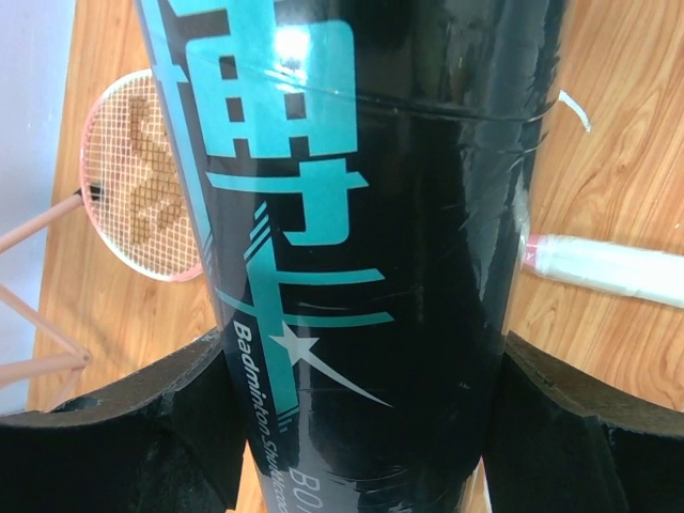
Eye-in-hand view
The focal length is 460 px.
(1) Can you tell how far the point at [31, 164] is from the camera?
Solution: 61.3 centimeters or so.
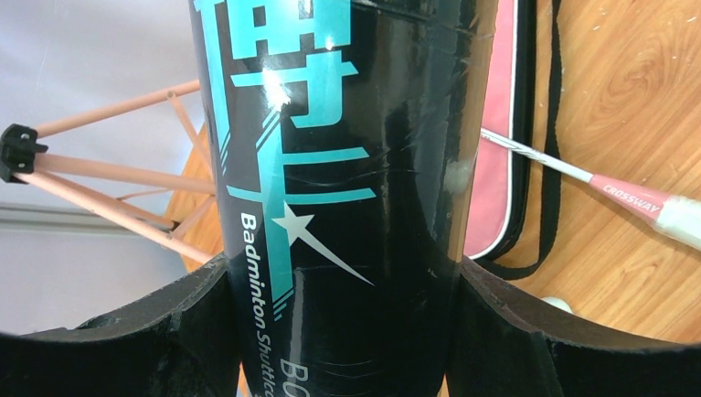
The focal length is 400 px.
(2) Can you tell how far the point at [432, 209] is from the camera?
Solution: 7.8 centimeters or so.
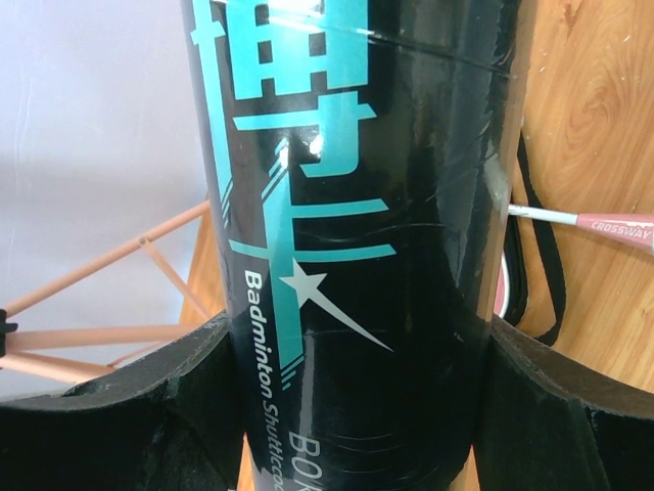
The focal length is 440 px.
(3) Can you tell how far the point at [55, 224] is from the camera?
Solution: 63.7 centimeters or so.
